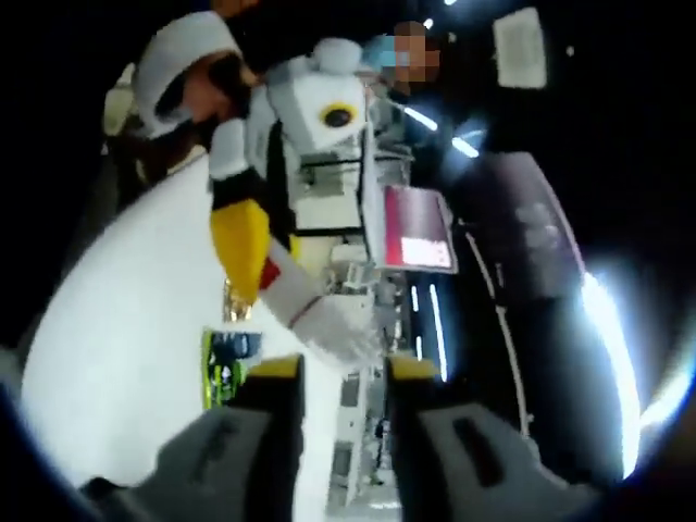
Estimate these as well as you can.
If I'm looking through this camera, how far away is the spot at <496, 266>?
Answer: Looks like 53.8 cm.
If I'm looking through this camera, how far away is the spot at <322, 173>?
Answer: Looks like 193.9 cm.
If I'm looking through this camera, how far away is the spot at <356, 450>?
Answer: Looks like 175.8 cm.
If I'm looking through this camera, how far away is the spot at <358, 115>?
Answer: Looks like 14.7 cm.
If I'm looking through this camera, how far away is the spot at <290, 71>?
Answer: Looks like 11.0 cm.
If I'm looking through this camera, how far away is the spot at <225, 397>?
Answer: Looks like 22.9 cm.
